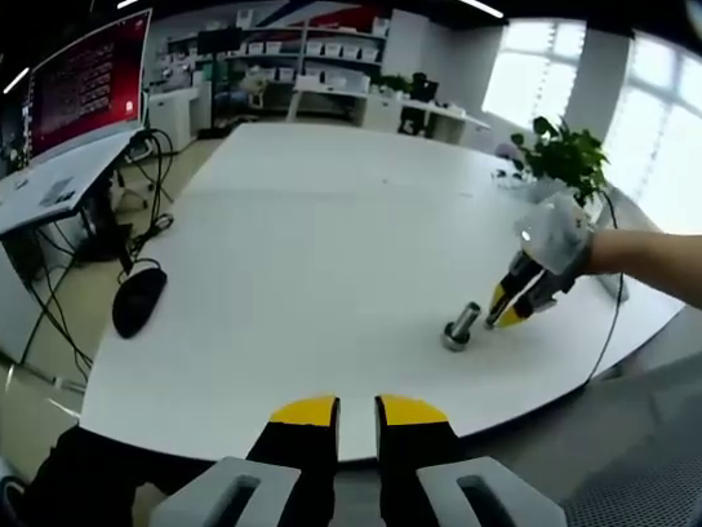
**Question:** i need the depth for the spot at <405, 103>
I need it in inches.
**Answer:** 122.3 inches.

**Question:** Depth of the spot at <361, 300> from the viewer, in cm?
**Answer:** 36.8 centimetres.

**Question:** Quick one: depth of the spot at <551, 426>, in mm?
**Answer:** 241 millimetres.

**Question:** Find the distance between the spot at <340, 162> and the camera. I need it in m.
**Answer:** 0.762 metres.

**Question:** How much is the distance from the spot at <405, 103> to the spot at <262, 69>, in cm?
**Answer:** 214.0 centimetres.

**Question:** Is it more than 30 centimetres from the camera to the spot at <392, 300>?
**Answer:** Yep.

